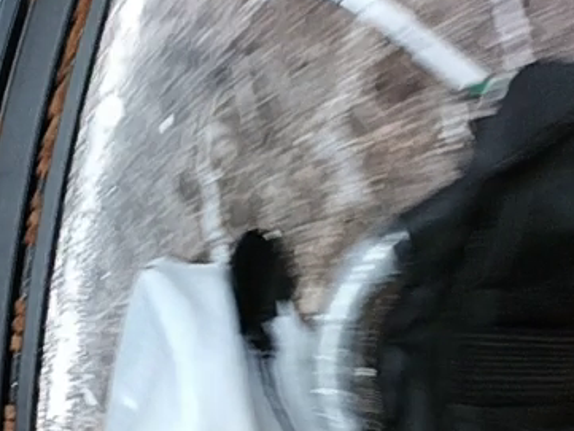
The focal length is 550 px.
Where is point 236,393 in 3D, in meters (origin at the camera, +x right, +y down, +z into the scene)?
(-0.017, 0.058, 0.171)

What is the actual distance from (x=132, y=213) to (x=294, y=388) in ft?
0.356

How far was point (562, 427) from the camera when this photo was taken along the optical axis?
23.2 cm

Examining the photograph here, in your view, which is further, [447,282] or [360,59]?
[360,59]

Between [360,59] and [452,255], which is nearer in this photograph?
[452,255]

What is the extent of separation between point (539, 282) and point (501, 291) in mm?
21

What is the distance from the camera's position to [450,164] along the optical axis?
0.846 feet

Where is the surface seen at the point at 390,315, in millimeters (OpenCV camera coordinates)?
(45, 44, 233)

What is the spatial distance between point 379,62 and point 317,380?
155 mm

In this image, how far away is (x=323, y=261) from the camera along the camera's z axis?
248 mm

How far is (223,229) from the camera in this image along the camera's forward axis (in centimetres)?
24.5

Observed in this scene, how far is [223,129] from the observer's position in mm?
248

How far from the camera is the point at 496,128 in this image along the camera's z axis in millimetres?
223

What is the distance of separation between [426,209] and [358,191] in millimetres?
37

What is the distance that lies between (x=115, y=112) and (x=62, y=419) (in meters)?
0.147

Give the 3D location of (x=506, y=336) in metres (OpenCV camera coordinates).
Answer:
(0.101, 0.054, 0.231)

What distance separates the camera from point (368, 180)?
0.831 feet

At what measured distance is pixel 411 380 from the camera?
226 mm

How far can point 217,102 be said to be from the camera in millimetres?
248

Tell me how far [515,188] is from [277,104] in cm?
11.5
